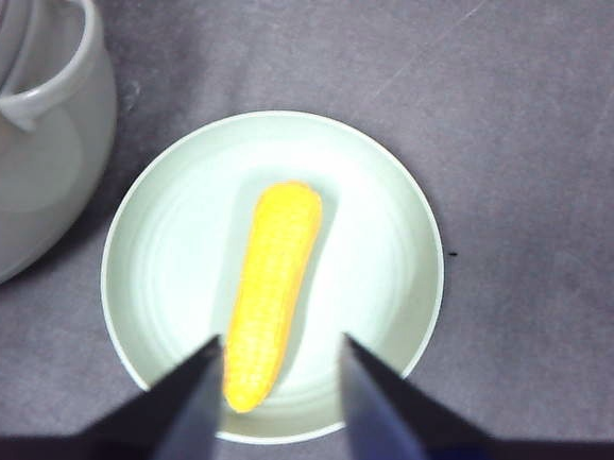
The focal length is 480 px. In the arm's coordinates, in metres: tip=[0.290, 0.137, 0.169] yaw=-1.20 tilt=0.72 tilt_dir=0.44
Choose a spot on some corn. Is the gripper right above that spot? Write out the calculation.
Corn: pixel (274, 292)
Where the gripper would land: (295, 388)
Error right in the picture ≈ -0.010 m
Error up in the picture ≈ 0.047 m
Picture right, in the arm's axes = (cos(yaw), sin(yaw)) = (cos(-1.20), sin(-1.20)) = (0.362, -0.932)
Picture up, in the arm's axes = (-sin(yaw), cos(yaw)) = (0.932, 0.362)
Move = error right × picture right + error up × picture up = -0.010 × (0.362, -0.932) + 0.047 × (0.932, 0.362) = (0.040, 0.026) m
Target = tip + move = (0.290, 0.137) + (0.040, 0.026) = (0.330, 0.163) m
Length of the move = √(0.040² + 0.026²) = 0.048 m
Lined up (within 0.02 m)? 0.048 ≥ 0.02, so no
